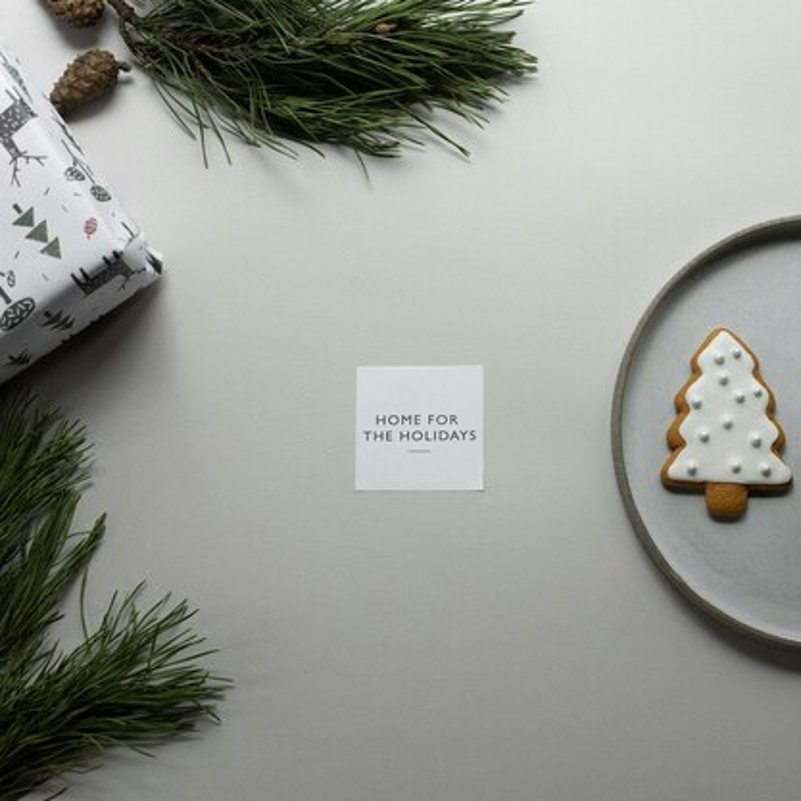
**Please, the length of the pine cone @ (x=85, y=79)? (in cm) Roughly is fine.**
4 cm

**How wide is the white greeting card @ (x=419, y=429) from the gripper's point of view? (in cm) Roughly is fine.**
7 cm

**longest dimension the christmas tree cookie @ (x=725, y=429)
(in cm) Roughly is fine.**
9 cm

